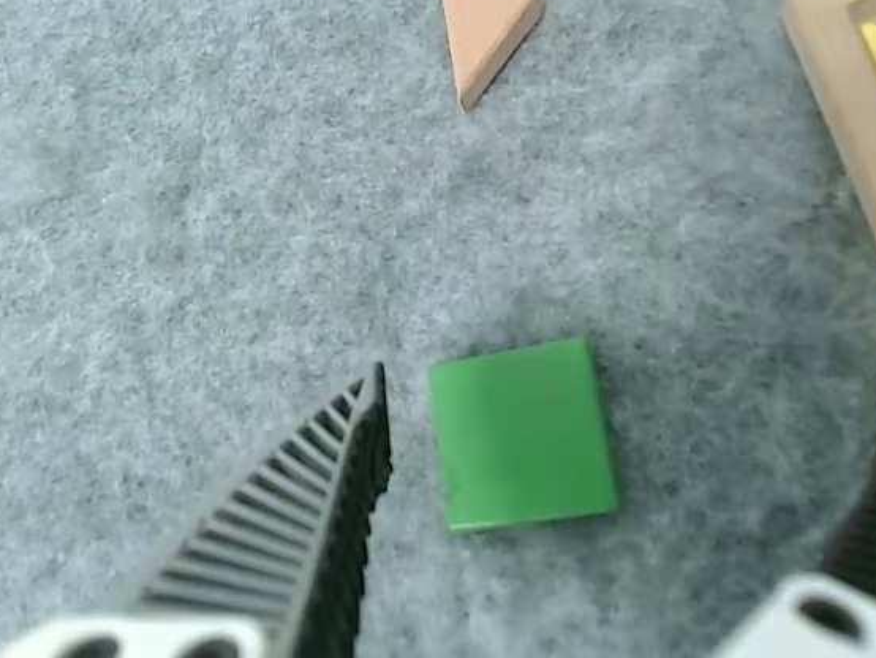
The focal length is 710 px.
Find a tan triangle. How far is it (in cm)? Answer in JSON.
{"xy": [484, 11], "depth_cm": 17.7}
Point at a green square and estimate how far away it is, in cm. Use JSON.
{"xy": [525, 435], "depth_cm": 14.5}
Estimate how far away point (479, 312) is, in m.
0.163
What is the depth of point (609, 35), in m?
0.172
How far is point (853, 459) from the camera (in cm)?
13.4
